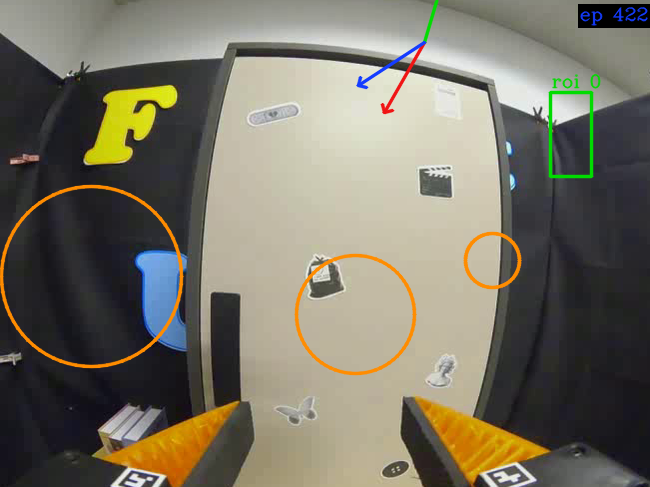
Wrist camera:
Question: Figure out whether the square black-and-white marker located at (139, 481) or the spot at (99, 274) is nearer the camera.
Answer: The square black-and-white marker located at (139, 481)

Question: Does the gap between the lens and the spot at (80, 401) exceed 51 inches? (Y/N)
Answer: N

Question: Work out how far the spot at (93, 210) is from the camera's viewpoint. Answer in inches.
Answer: Approximately 29.9 inches

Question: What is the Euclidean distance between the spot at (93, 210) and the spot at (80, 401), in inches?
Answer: Approximately 26.2 inches

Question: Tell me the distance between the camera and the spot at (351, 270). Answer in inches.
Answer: Approximately 13.5 inches

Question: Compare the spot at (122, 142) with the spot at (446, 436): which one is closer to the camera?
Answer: The spot at (446, 436)

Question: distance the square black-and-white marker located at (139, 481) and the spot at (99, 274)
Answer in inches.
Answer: Approximately 35.1 inches

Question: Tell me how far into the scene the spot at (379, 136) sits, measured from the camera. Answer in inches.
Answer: Approximately 14.0 inches

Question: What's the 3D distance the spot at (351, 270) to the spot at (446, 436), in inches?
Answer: Approximately 9.9 inches

